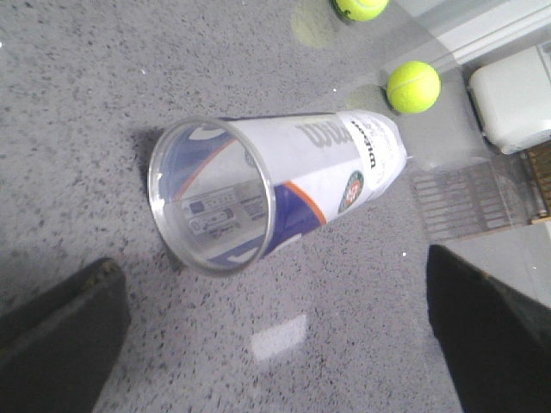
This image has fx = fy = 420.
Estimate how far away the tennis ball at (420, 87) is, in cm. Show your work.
Actual size ≈ 6.6 cm
Opposite edges: (386, 87), (440, 87)
Apparent size = 440 − 386 = 54 px
Depth = focal length × actual size ÷ apparent size = 420 × 6.6 ÷ 54 = 51.3 cm
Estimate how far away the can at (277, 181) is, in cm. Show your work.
Actual size ≈ 6.6 cm
Opposite edges: (275, 117), (280, 247)
Apparent size = √((280 − 275)² + (247 − 117)²) = 130 px
Depth = focal length × actual size ÷ apparent size = 420 × 6.6 ÷ 130 = 21.3 cm
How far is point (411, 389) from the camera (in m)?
0.37
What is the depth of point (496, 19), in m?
0.94
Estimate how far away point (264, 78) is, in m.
0.34
